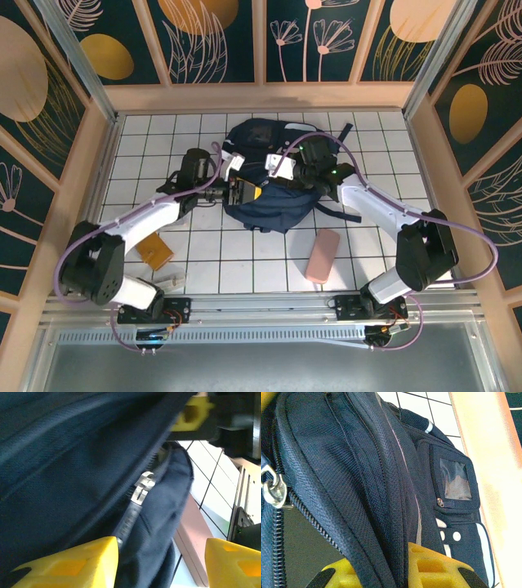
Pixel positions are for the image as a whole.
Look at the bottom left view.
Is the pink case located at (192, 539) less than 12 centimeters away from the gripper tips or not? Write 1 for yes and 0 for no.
0
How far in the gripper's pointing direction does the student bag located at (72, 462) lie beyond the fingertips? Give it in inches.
0.5 inches
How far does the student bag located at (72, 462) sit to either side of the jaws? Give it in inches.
1.6 inches to the left
